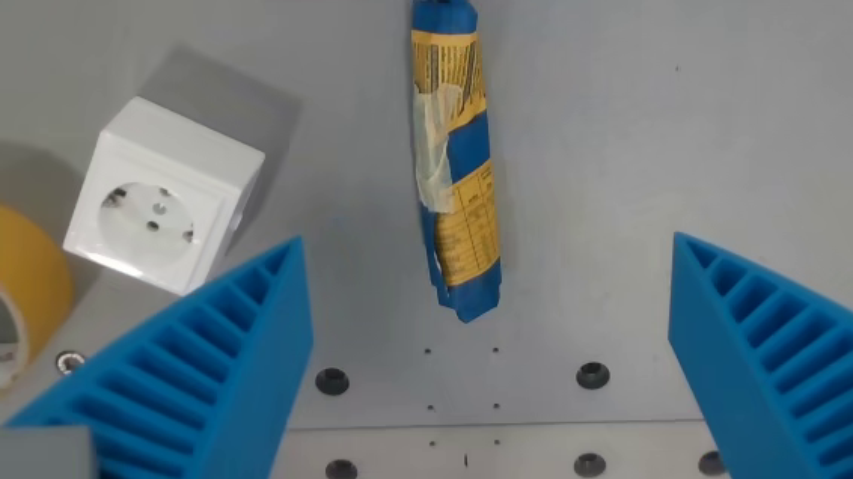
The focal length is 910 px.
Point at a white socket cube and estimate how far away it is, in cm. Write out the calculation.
Position in the image: (166, 190)
Endpoints: (132, 274), (192, 120)
Apparent size = sqrt((192 - 132)^2 + (274 - 120)^2) = 165 px
Real size ≈ 7.5 cm
Depth = focal length * real size / apparent size = 910 * 7.5 / 165 = 41.4 cm
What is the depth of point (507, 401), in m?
0.50
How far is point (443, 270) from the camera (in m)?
0.42
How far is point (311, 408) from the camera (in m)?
0.50
